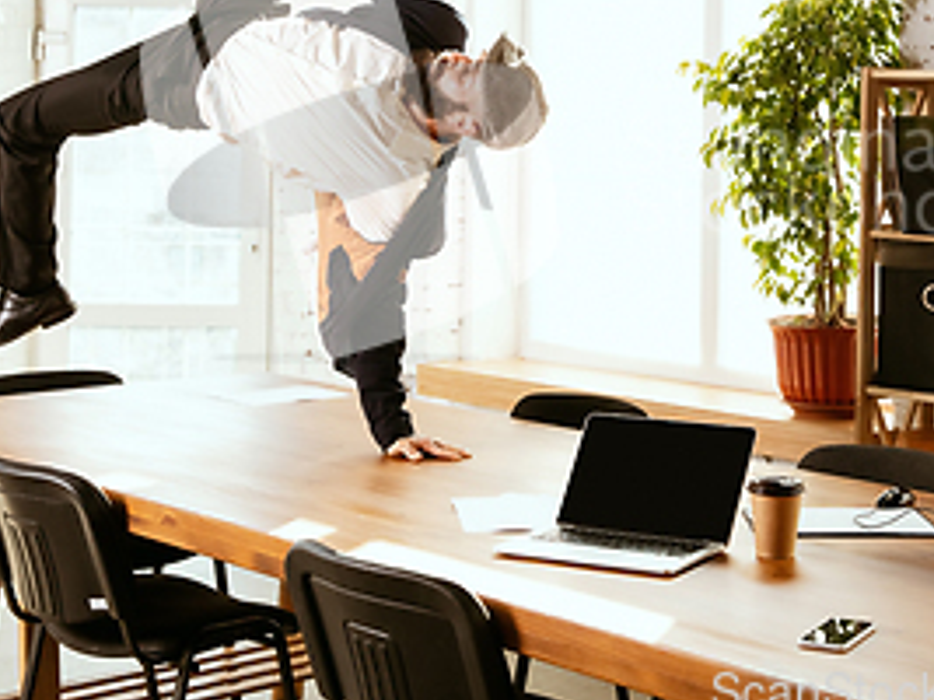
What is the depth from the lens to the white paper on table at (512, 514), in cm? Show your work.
Edge pixels: (455, 514), (559, 507)
Actual span across the view ≈ 19.6 cm
Apparent span = sqrt((559 - 455)^2 + (514 - 507)^2) = 104 px
Focal length ≈ 1640 px
Distance = focal length * actual span / apparent span = 1640 * 19.6 / 104 = 309.1 cm
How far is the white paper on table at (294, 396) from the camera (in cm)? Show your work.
Edge pixels: (232, 400), (338, 390)
Actual span across the view ≈ 29.9 cm
Apparent span = sqrt((338 - 232)^2 + (400 - 390)^2) = 106 px
Distance = focal length * actual span / apparent span = 1640 * 29.9 / 106 = 462.6 cm
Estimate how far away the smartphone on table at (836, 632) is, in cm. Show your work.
Edge pixels: (805, 631), (868, 636)
Actual span across the view ≈ 8.9 cm
Apparent span = sqrt((868 - 805)^2 + (636 - 631)^2) = 63 px
Distance = focal length * actual span / apparent span = 1640 * 8.9 / 63 = 231.7 cm
